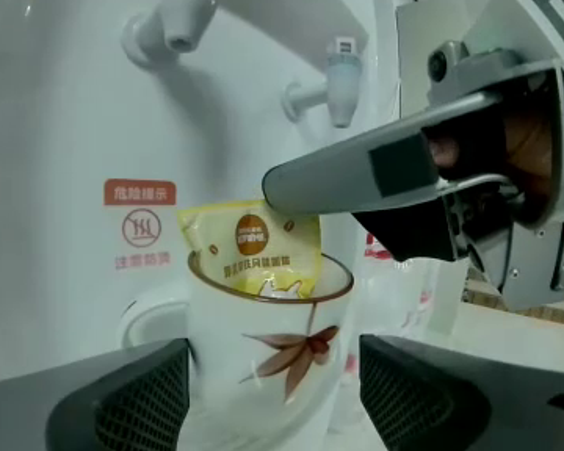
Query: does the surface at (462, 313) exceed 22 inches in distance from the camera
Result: Yes
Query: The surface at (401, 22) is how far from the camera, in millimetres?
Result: Approximately 1116 millimetres
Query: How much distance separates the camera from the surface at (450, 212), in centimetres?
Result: Approximately 12.3 centimetres
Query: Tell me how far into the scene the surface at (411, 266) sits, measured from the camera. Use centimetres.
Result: Approximately 76.4 centimetres
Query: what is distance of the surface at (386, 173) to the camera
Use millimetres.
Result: Approximately 95 millimetres
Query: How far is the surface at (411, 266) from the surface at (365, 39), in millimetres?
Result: Approximately 757 millimetres
